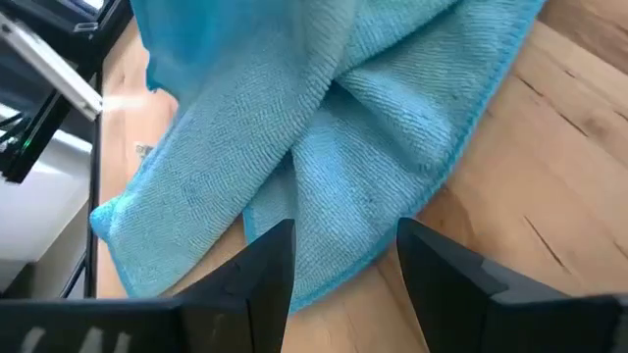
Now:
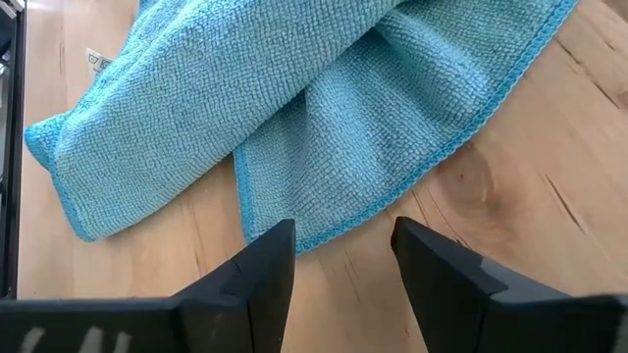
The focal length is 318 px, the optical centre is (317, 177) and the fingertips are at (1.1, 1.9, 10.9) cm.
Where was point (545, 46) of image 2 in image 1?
[500, 84]
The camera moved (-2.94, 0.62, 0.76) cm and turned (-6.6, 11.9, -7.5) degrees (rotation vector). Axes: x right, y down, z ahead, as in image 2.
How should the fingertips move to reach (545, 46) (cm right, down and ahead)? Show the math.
Match in image 1: (500, 84)
Lens distortion: small
With the camera's turn undone = (500, 84) rotated by (6.6, -11.9, 7.5) degrees = (437, 73)
Disparity in x = 437 - 545 = -108 px
Pixels from centre = 437 - 317 = 120 px
Depth = (focal length * move right - pixels from centre * move ahead) / disparity = (318 * (-2.94) - 120 * 0.76) / (-108) = (-934.92 - 91.2) / (-108) = -1026.12 / (-108) = 9.5 cm
Right of the camera = (x - centre x) * depth / focal length = (545 - 317) * 9.5 / 318 = 6.8 cm
Down from the camera = (y - centre y) * depth / focal length = (46 - 177) * 9.5 / 318 = -3.9 cm
Offset = (right, down, depth) - fingertips = (6.8, -3.9, 9.5) - (1.1, 1.9, 10.9) = (5.7, -5.8, -1.4) cm
Between the fingers? no
